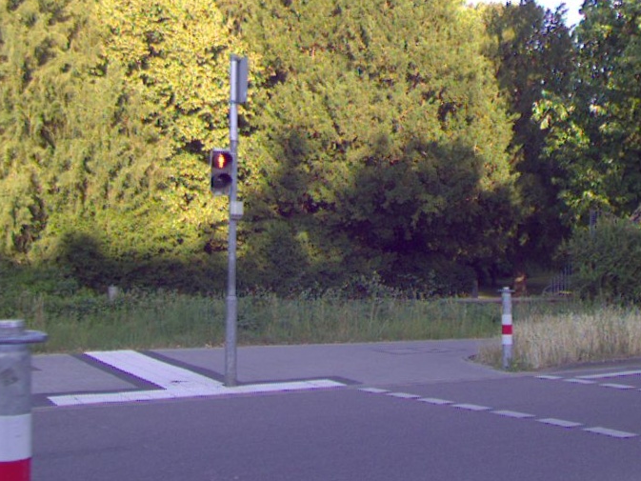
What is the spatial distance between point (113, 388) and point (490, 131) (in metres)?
27.2

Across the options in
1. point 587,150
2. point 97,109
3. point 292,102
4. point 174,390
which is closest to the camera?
point 174,390

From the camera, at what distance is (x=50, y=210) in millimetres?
32424

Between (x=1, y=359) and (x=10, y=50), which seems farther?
(x=10, y=50)

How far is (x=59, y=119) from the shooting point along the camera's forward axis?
3209 cm

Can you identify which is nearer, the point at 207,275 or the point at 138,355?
the point at 138,355

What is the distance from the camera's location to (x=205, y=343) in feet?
54.7

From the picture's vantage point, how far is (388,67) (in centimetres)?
3543

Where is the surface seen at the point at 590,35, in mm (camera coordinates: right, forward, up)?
(12768, 44306, 9315)

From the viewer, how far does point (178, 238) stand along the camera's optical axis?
31.8 meters

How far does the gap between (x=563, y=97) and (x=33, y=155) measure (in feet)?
88.5

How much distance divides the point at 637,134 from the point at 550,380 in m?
33.6

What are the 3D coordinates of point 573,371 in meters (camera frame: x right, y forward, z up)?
(3.57, 13.22, -1.77)

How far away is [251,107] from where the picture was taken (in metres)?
38.6

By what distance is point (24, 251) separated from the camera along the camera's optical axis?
31258 mm

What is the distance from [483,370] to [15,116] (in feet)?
74.4

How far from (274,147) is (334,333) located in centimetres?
1735

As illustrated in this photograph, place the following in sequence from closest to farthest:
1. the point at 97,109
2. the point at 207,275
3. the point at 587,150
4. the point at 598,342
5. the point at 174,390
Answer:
the point at 174,390
the point at 598,342
the point at 97,109
the point at 207,275
the point at 587,150

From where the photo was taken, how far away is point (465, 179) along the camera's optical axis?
35.4 m

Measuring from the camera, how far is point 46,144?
32846 mm

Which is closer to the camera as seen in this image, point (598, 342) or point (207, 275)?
point (598, 342)

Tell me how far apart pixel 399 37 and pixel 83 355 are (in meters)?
23.5

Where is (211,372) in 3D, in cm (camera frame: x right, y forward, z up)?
(-152, 1307, -177)
